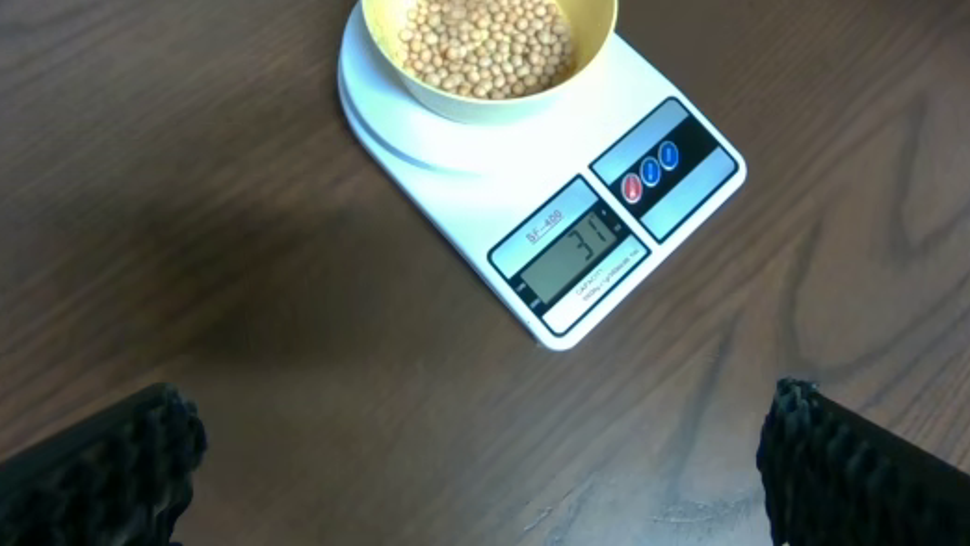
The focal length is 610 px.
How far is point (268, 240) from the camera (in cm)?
31.9
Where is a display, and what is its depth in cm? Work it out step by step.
Position in the image: (582, 246)
Opposite edges: (533, 288), (604, 225)
Size in pixels = √((604 - 533)² + (288 - 225)²) = 95 px
Physical size ≈ 4.9 cm
Distance = focal length × physical size / size in pixels = 610 × 4.9 / 95 = 31.5 cm
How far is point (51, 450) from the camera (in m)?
0.068
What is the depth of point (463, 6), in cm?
31.6
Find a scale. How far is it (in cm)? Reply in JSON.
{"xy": [565, 195], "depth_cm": 31.0}
